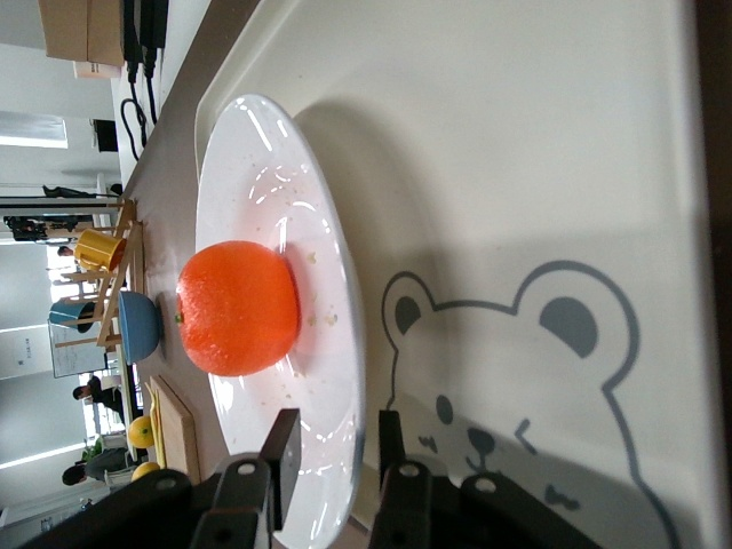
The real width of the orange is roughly 6.6 centimetres.
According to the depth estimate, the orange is 22.8 centimetres from the camera.
